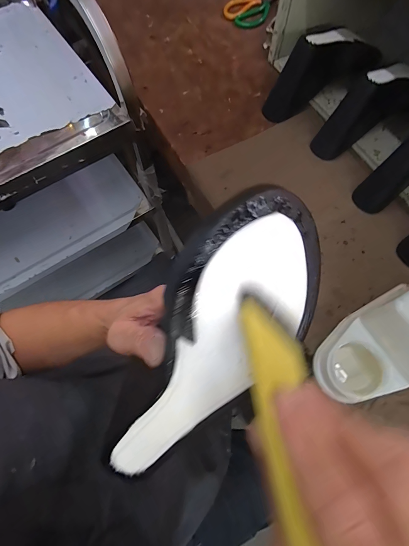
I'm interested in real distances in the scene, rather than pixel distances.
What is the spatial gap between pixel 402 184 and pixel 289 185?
176 millimetres

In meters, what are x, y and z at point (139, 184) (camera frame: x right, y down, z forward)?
(-0.155, -0.209, 0.695)

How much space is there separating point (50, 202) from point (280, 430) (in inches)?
33.55

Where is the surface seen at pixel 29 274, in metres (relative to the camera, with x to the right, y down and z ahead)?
(-0.424, 0.004, 0.711)

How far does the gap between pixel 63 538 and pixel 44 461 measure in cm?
5.3

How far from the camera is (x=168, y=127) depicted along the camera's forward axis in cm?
57.4

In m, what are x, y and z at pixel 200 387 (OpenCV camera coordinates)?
(-0.003, 0.069, 0.178)

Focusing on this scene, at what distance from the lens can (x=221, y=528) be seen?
0.446 metres

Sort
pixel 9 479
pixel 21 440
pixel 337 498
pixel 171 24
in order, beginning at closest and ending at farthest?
1. pixel 337 498
2. pixel 9 479
3. pixel 21 440
4. pixel 171 24

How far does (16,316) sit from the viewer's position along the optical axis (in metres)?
0.357

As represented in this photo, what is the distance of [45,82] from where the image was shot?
0.569m

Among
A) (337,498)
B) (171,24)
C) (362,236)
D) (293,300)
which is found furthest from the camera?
(171,24)

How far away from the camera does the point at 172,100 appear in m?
0.594

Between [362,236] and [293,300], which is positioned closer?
[293,300]

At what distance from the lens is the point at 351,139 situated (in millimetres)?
526

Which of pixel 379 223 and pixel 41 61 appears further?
pixel 41 61

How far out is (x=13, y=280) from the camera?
0.709m

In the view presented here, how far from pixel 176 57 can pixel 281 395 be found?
742 mm

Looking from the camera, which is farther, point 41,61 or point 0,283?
point 0,283

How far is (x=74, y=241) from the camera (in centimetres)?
74.8

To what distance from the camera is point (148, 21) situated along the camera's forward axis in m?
0.684

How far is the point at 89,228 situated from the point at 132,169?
0.212m

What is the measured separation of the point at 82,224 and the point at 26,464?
63.9 cm
